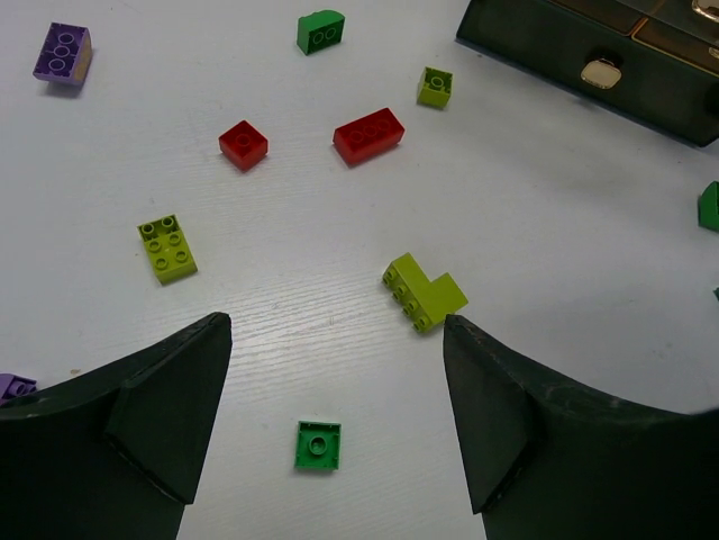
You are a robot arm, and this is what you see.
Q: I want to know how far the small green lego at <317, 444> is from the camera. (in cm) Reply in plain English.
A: The camera sees the small green lego at <317, 444> at a depth of 32 centimetres.
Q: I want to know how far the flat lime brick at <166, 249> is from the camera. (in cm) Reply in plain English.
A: The camera sees the flat lime brick at <166, 249> at a depth of 36 centimetres.
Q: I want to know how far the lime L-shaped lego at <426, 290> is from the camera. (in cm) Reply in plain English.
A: The camera sees the lime L-shaped lego at <426, 290> at a depth of 37 centimetres.
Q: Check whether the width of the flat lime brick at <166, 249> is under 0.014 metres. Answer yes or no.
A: no
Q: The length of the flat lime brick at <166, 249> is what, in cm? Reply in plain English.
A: At its longest, the flat lime brick at <166, 249> measures roughly 5 centimetres.
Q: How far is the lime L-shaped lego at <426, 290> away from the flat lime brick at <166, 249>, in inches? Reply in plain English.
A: The segment joining the lime L-shaped lego at <426, 290> and the flat lime brick at <166, 249> has a length of 8 inches.
